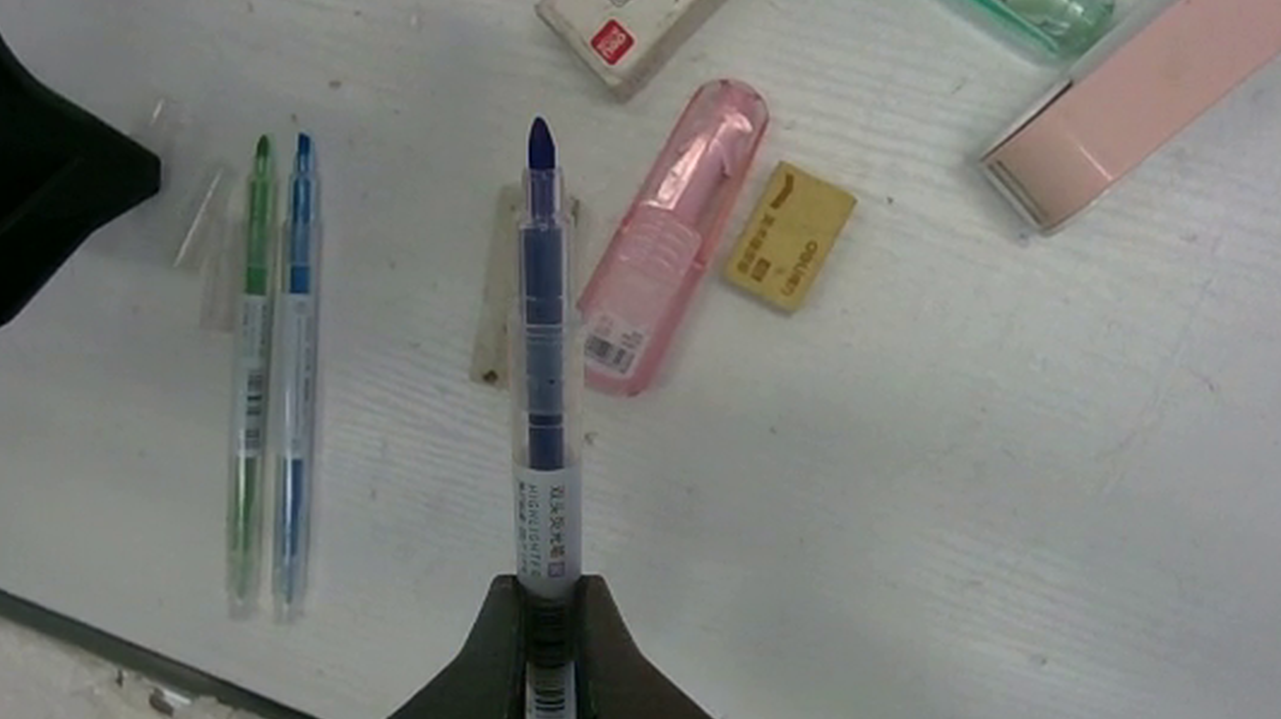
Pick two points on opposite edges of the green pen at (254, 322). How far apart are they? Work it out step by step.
Real size ≈ 14.5 cm
Edge pixels: (240, 617), (263, 139)
Size in the image = √((263 − 240)² + (617 − 139)²) = 479 px
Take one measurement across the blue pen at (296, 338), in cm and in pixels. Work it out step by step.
Real size ≈ 14.3 cm
Edge pixels: (289, 614), (302, 136)
Size in the image = √((302 − 289)² + (614 − 136)²) = 478 px
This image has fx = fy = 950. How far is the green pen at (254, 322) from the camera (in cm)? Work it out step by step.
Depth = focal length × real size ÷ size in the image = 950 × 14.5 ÷ 479 = 28.8 cm
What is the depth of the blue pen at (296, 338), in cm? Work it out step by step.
Depth = focal length × real size ÷ size in the image = 950 × 14.3 ÷ 478 = 28.4 cm
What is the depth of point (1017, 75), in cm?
23.1
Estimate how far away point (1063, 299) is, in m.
0.237
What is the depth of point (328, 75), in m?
0.264
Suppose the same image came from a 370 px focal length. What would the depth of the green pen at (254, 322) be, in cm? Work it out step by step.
Depth = focal length × real size ÷ size in the image = 370 × 14.5 ÷ 479 = 11.2 cm
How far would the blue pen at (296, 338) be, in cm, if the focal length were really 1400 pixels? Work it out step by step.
Depth = focal length × real size ÷ size in the image = 1400 × 14.3 ÷ 478 = 41.9 cm
